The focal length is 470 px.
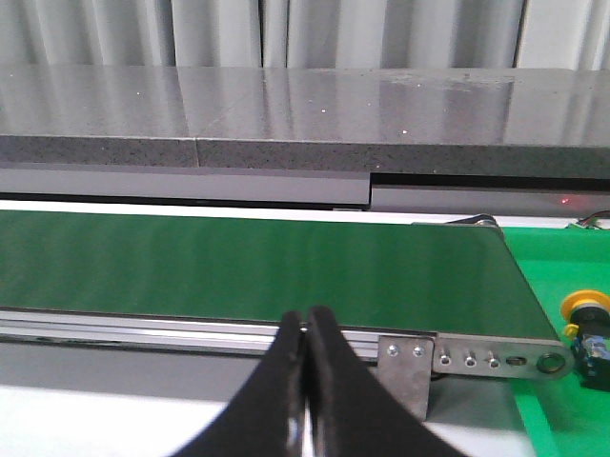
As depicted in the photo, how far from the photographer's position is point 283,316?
0.352 feet

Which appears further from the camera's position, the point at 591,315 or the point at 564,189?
the point at 564,189

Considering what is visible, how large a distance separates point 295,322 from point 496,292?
0.26 meters

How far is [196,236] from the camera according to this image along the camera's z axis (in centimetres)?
40.5

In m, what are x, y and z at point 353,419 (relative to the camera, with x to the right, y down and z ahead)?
(0.007, 0.029, 0.069)

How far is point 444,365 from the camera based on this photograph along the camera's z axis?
0.942ft

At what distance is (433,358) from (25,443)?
266 millimetres

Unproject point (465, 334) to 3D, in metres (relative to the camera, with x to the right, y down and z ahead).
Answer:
(0.100, 0.071, 0.287)

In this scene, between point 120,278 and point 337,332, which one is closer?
point 337,332

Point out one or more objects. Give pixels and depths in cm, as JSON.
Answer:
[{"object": "metal bracket", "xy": [405, 372], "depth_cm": 30.0}, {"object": "button", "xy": [588, 327], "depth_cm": 34.9}]

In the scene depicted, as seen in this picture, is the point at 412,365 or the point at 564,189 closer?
the point at 412,365

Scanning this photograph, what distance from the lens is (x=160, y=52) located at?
1146 mm

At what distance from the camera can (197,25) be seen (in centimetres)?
112.8

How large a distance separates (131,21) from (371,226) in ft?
3.26

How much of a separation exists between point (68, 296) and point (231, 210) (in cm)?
30.3

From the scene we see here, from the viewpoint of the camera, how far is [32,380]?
35.4cm

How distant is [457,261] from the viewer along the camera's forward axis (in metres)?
0.36

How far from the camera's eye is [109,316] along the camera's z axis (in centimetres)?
31.2
